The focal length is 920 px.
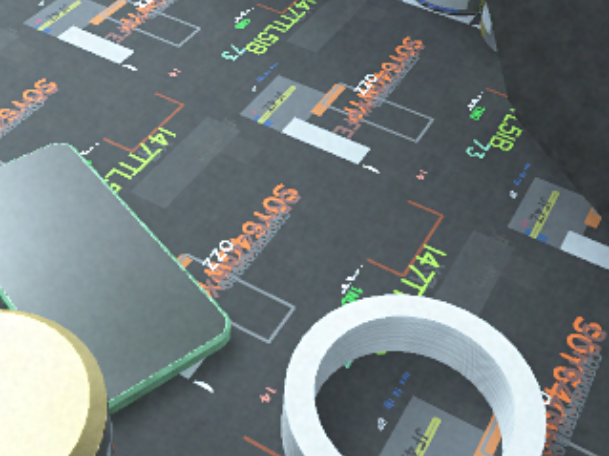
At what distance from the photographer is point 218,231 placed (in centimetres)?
43.6

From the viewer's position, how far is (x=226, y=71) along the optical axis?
52.1cm

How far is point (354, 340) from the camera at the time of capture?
381 mm

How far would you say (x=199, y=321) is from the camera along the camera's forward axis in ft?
1.28

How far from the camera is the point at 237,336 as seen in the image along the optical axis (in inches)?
15.56

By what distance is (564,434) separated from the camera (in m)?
0.38

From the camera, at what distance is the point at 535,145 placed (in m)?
0.49

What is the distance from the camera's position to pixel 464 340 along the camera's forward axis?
37.7 cm

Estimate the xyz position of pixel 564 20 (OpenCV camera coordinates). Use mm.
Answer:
(103, -83, 365)

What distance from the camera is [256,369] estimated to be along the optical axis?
0.39 metres
